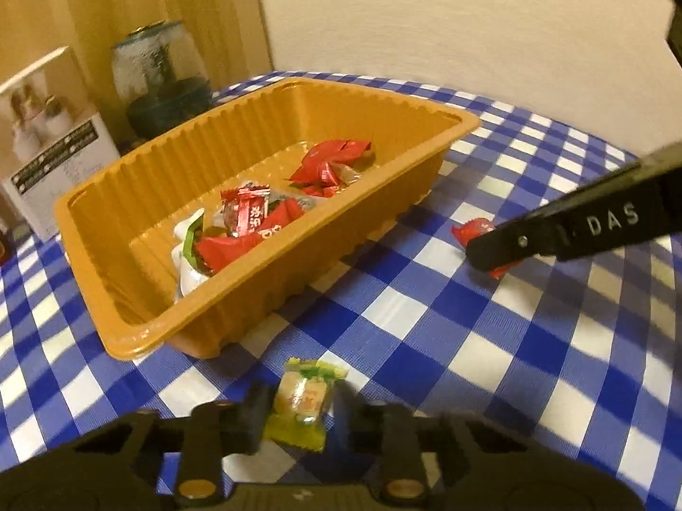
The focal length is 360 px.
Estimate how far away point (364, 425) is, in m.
0.095
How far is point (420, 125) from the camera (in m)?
0.242
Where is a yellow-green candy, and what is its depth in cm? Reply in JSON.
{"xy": [304, 402], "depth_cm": 14.6}
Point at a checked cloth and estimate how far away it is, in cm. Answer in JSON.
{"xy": [526, 362], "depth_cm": 15.5}
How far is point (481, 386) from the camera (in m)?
0.153
